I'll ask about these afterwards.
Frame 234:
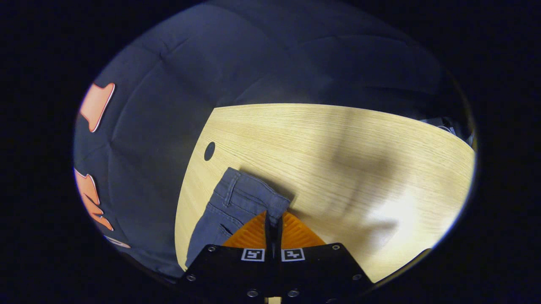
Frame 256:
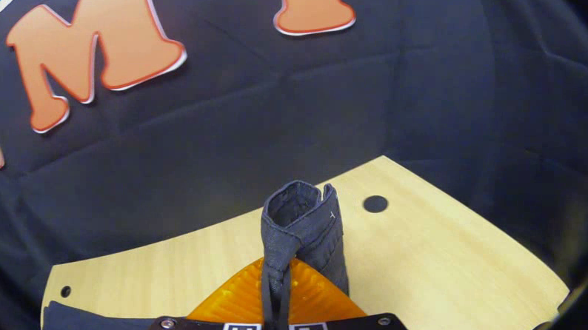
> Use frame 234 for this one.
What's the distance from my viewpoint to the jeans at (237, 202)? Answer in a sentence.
The jeans at (237, 202) sit about 15.8 cm away.
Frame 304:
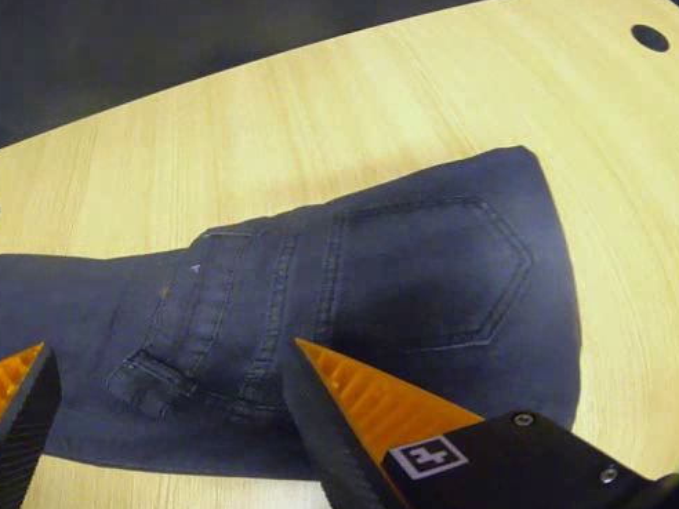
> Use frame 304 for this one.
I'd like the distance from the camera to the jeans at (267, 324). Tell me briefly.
Maybe 25.5 cm.
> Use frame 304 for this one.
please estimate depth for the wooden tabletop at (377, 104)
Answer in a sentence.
I'd estimate 39.6 cm.
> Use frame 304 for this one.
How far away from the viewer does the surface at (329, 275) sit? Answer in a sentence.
The depth is 26.0 cm.
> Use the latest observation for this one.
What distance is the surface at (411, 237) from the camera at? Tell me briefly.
25.6 cm.
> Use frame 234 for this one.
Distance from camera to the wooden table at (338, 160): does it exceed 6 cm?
yes
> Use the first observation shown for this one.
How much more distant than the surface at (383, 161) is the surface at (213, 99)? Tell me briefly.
by 31.7 cm
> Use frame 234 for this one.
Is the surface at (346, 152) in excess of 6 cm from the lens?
yes
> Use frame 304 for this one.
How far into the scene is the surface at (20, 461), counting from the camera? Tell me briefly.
Roughly 8.7 cm.
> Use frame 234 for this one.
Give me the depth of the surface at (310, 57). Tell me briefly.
Maybe 33.7 cm.
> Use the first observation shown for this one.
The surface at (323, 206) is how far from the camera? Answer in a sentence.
It's 11.4 cm away.
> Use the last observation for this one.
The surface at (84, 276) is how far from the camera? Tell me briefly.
About 34.0 cm.
